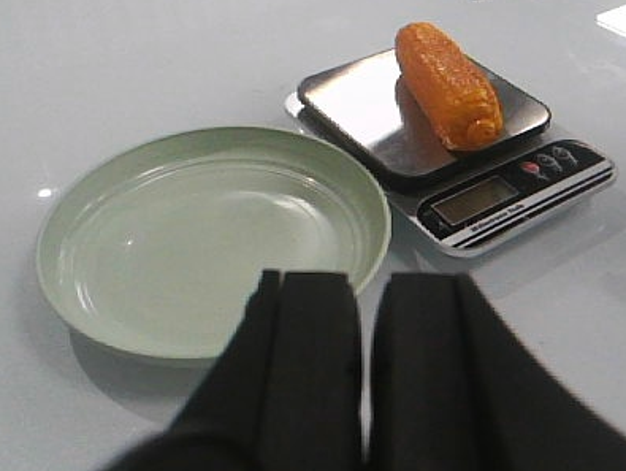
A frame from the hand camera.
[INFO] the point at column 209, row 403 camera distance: 0.086 metres
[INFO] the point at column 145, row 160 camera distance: 0.510 metres
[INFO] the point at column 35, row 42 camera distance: 0.691 metres
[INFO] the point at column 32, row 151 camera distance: 0.563 metres
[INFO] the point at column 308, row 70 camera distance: 0.638 metres
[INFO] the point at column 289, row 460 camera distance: 0.079 metres
